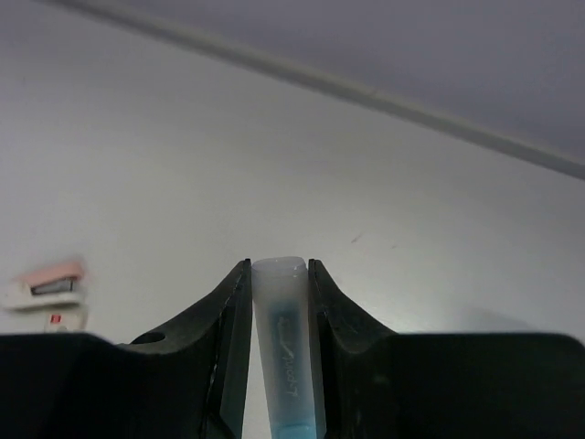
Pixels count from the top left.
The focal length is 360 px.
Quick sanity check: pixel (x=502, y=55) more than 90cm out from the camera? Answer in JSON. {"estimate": false}
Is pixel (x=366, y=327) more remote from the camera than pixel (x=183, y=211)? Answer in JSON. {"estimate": false}
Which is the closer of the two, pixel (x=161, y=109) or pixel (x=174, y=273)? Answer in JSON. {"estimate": "pixel (x=174, y=273)"}
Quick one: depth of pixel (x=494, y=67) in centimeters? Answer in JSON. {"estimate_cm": 42.1}
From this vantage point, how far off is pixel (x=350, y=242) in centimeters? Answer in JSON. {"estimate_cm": 39.0}
